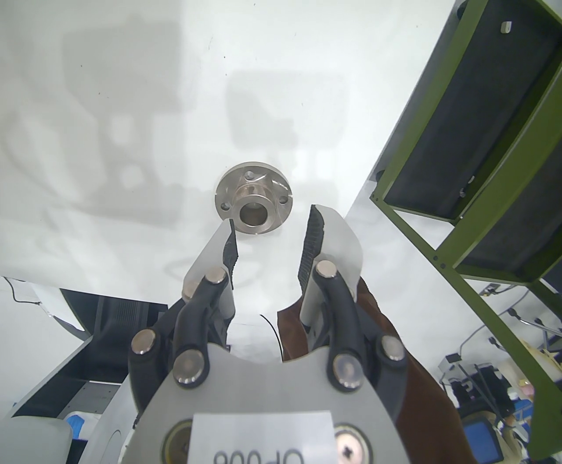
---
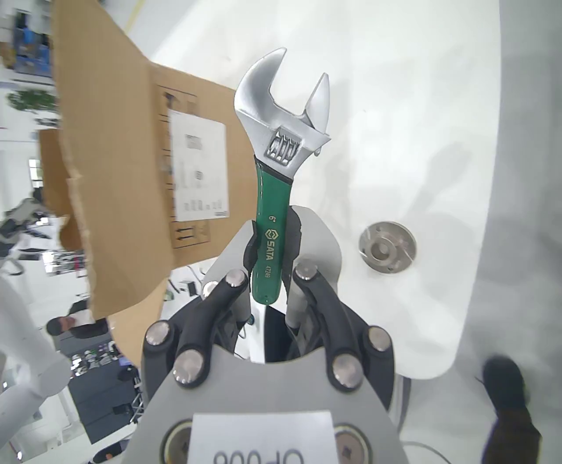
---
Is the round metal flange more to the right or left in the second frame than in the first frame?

right

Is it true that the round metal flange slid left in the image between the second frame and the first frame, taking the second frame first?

yes

